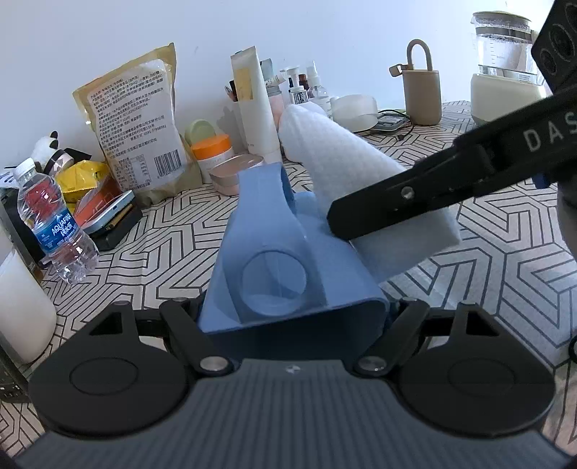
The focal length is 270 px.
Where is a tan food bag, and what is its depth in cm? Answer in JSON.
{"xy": [127, 106], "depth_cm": 29.9}
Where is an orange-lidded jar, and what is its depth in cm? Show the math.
Position in the image: (213, 150)
Opposite edges: (198, 164), (233, 151)
Apparent span = sqrt((233 - 198)**2 + (164 - 151)**2) = 37 px
Actual span ~ 5.3 cm
Depth = focal length * actual span / apparent span = 270 * 5.3 / 37 = 38.7 cm
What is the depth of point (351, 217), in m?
0.106
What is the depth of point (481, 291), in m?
0.139
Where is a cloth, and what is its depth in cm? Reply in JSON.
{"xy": [341, 163], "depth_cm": 11.1}
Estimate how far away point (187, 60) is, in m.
0.389
